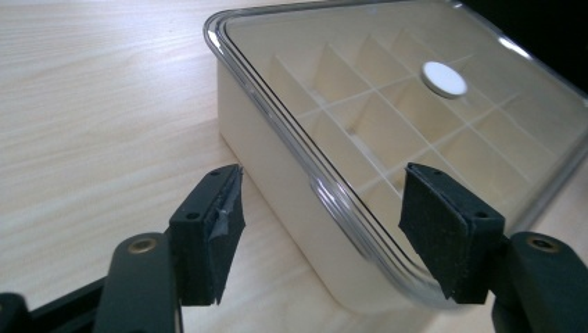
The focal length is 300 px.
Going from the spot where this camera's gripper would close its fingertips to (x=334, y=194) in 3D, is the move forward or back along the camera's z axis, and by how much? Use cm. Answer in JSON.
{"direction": "forward", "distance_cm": 2.5}

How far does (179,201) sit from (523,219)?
20.4 centimetres

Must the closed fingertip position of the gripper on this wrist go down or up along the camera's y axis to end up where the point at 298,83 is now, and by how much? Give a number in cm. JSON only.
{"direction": "up", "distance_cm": 6.7}

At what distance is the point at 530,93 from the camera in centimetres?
29.3

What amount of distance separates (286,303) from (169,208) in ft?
0.309

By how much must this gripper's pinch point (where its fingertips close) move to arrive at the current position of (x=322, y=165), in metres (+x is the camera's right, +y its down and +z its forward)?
(0.003, -0.007, 0.030)

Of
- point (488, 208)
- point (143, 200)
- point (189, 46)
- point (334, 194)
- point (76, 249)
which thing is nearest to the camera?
point (488, 208)

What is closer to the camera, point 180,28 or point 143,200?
point 143,200

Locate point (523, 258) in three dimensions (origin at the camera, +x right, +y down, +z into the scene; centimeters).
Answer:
(4.6, 1.9, 6.0)

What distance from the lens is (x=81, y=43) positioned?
9.96 inches

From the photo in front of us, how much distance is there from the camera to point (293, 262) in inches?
7.68

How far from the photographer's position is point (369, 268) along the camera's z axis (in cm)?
13.8

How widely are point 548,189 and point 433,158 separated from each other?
68 millimetres

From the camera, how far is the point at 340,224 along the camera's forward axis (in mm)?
137

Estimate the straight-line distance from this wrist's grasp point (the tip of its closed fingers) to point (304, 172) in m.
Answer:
0.037

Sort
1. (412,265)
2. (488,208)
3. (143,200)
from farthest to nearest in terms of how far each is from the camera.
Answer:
(143,200), (412,265), (488,208)

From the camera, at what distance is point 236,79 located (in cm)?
17.0

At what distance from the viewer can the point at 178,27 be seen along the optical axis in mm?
299

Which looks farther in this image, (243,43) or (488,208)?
(243,43)

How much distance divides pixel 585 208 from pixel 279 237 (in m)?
0.331

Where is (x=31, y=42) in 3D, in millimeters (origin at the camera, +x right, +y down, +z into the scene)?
(-211, -100, 240)

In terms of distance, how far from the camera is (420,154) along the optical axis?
0.218 m

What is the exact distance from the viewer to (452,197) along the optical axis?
0.078m

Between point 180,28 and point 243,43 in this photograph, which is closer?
point 243,43

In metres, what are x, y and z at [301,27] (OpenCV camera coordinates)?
(0.007, -0.107, 0.230)

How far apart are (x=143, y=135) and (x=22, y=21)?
0.156 metres

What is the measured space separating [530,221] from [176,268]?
181mm
